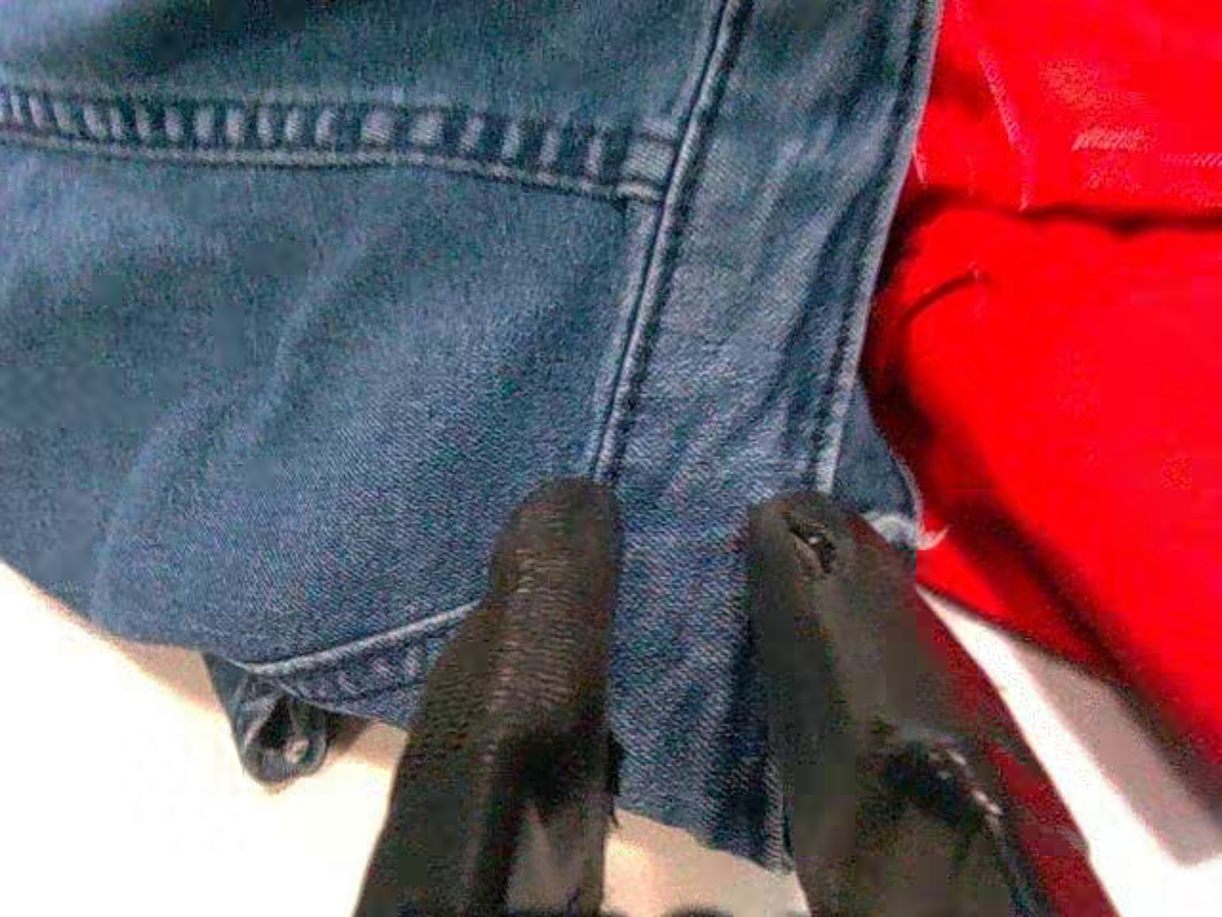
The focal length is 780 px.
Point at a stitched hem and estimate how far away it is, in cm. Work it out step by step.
Position in the image: (600, 161)
Edges: (333, 168), (338, 101)
Apparent span = sqrt((338 - 333)**2 + (168 - 101)**2) = 67 px
True span ~ 1.0 cm
Depth = focal length * true span / apparent span = 780 * 1.0 / 67 = 11.6 cm
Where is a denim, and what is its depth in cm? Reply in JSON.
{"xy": [367, 268], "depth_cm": 12.6}
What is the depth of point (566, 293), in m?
0.12
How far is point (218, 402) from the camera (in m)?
0.14
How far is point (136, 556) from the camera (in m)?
0.14
